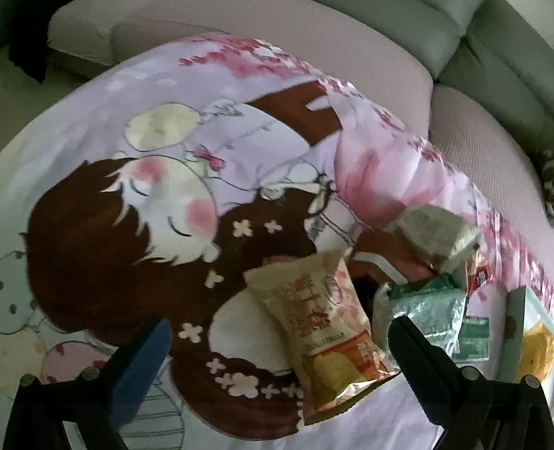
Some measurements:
[INFO] farther from camera (the point at [148, 162] vs the silver-green packet at [427, 312]): point at [148, 162]
[INFO] extra depth of the point at [288, 198] over the point at [409, 302] (centimetres): 6.1
[INFO] the silver-green packet at [427, 312] → the point at [297, 138] length (centimetres): 17.5
[INFO] depth of the point at [297, 138] (centimetres): 22.5
[INFO] the orange chip bag at [327, 330] depth estimate (centimetres): 12.4
